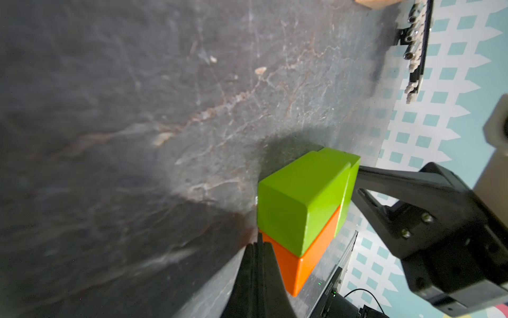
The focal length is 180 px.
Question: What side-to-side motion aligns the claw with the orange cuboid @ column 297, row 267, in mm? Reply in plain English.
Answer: Should be 21 millimeters to the right.

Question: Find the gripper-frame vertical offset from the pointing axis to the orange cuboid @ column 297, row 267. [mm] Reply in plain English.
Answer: 3 millimeters down in the wrist view.

